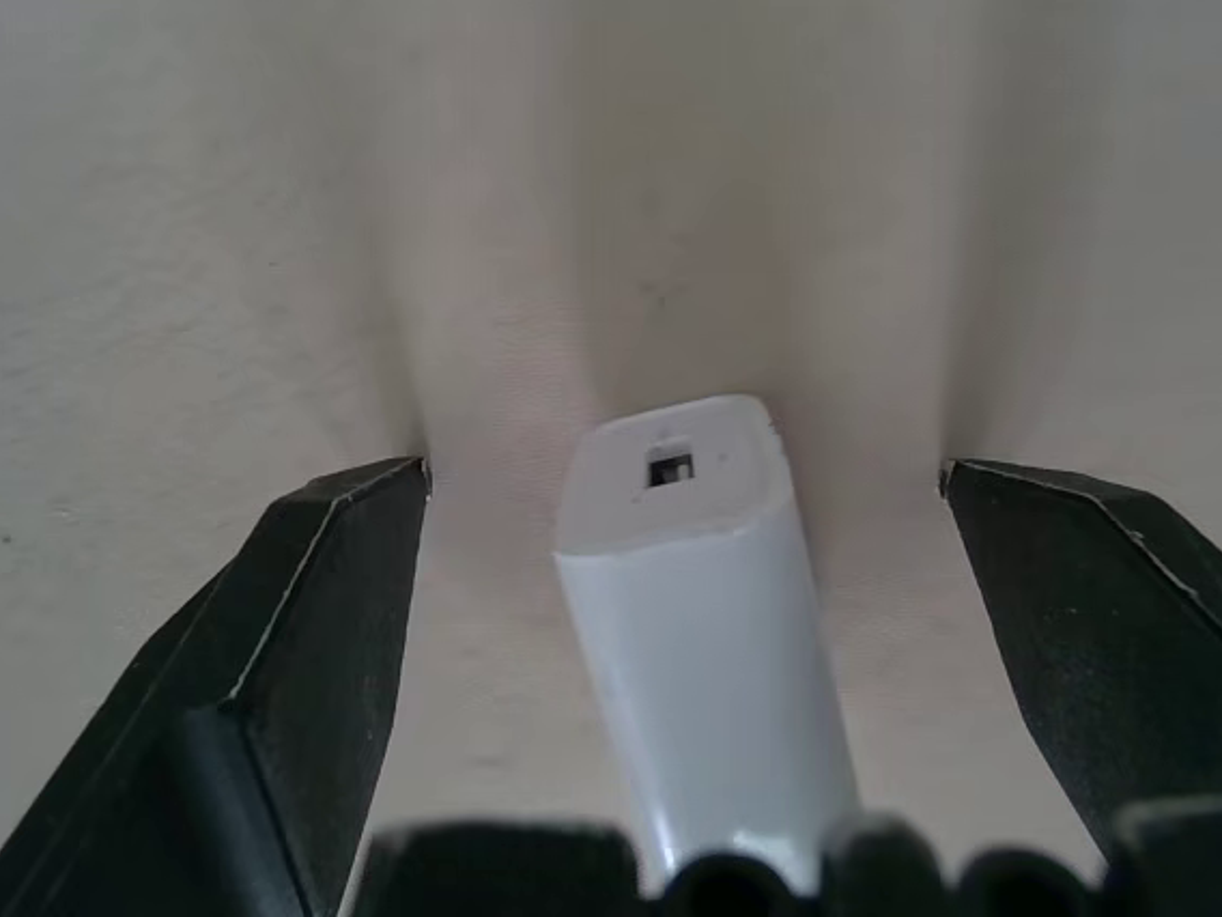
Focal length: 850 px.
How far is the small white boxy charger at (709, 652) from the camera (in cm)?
8.4
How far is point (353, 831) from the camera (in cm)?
7.5
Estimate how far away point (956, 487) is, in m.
0.10
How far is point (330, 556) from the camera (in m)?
0.07
